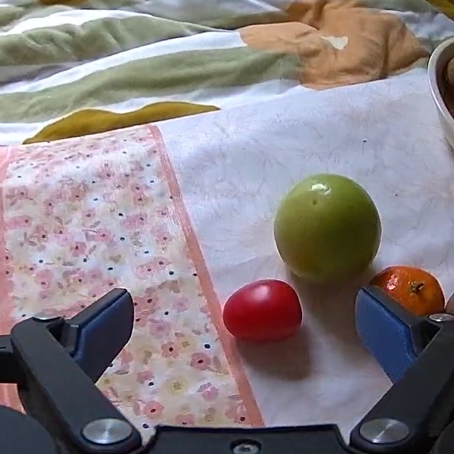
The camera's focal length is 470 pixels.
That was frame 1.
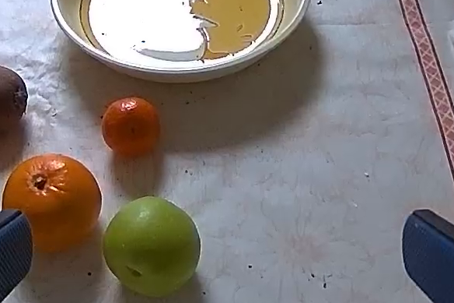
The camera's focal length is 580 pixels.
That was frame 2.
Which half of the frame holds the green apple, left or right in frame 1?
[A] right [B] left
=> [A]
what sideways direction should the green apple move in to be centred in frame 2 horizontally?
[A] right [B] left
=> [A]
